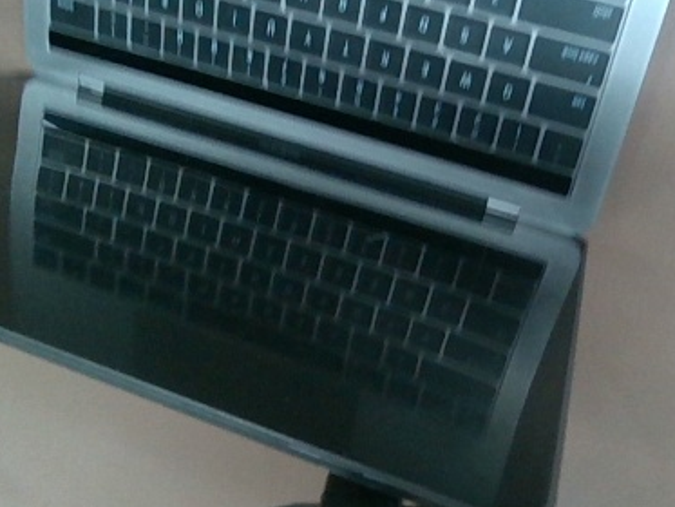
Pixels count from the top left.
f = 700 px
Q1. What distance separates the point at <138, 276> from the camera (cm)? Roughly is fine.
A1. 20

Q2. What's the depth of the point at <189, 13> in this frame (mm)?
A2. 338

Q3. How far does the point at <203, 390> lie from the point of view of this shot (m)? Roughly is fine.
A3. 0.16

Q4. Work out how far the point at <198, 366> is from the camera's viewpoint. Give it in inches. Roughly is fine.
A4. 7

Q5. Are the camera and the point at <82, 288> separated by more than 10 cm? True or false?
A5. true

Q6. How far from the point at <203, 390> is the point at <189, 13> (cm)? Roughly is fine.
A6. 23

